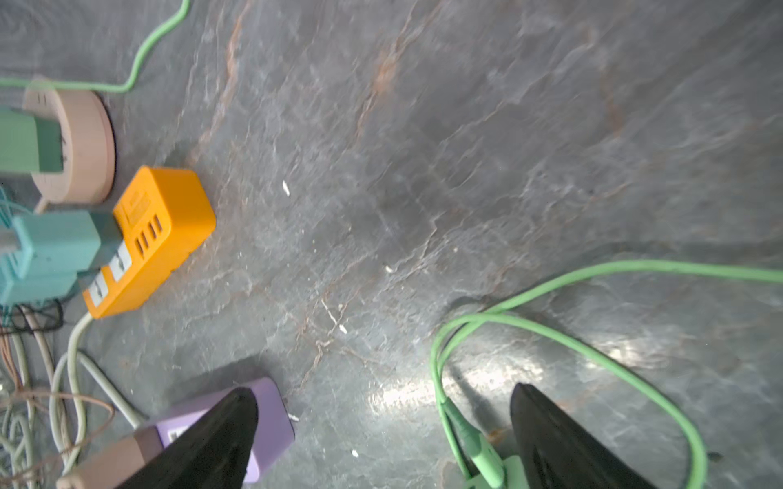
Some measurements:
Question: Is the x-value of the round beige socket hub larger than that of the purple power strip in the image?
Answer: no

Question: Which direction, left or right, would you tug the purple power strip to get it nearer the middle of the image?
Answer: right

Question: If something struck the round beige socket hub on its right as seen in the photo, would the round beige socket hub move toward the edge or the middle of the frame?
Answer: the edge

